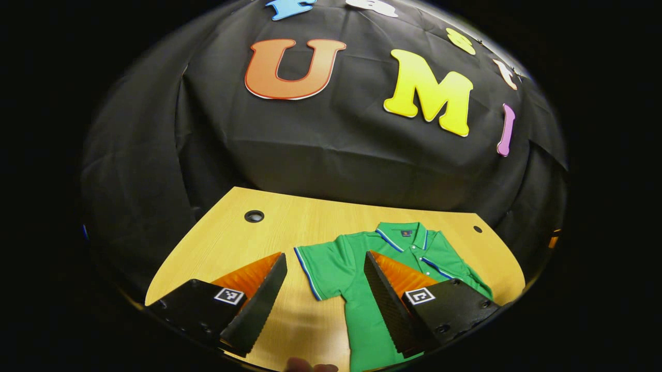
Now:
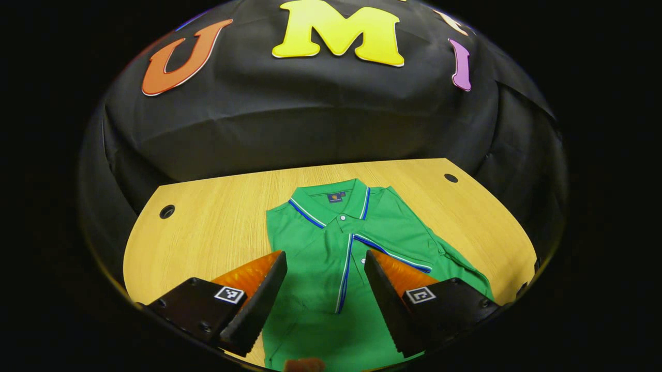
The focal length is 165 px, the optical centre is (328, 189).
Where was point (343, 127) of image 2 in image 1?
[415, 181]
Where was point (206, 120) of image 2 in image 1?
[314, 146]
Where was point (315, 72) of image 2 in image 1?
[410, 133]
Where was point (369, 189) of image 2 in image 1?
[427, 231]
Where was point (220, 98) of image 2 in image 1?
[333, 132]
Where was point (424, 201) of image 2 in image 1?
[459, 243]
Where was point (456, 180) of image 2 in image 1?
[481, 231]
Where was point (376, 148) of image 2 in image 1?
[431, 200]
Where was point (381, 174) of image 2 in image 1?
[432, 221]
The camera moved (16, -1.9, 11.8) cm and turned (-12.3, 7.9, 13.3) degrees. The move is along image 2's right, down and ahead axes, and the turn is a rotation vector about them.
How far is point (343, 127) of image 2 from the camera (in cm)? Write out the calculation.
Match in image 1: (415, 181)
Lens distortion: too large to triangulate
Depth by eye ≈ 40.3 cm
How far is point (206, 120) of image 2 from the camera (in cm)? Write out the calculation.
Match in image 1: (314, 146)
Lens distortion: too large to triangulate
Depth by eye ≈ 29.2 cm
